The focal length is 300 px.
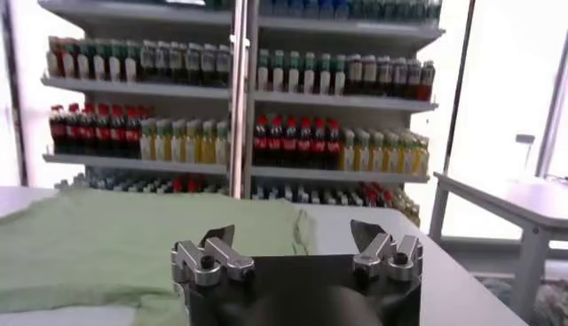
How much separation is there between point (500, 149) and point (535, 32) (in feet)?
2.481

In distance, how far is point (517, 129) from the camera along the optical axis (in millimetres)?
2030

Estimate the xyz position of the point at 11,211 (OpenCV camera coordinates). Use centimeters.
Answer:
(-44.3, 7.2, 47.1)

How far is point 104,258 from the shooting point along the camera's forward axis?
0.379 meters

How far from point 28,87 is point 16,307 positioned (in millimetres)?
1971

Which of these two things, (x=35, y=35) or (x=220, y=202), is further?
(x=35, y=35)

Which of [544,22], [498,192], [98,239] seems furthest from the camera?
[544,22]

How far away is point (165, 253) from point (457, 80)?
200.6 centimetres

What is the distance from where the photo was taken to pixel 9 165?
1685 millimetres

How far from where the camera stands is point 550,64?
6.229ft

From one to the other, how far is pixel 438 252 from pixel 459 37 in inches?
70.75

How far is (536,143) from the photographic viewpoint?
2.048m

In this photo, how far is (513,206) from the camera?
2.642 ft

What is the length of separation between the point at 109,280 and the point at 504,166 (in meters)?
2.502

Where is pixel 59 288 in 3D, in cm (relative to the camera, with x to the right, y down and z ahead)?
(-25.2, 13.5, 32.3)

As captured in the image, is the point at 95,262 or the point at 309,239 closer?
the point at 95,262

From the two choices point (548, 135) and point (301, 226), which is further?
point (548, 135)

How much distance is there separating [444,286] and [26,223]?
0.603 m

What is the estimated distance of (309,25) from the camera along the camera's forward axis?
106.2cm

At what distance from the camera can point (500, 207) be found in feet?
2.832

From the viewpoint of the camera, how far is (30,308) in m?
0.298

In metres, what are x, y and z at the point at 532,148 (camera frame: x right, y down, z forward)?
(1.723, -0.128, 2.049)

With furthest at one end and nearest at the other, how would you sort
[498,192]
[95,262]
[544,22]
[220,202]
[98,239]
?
[544,22], [498,192], [220,202], [98,239], [95,262]
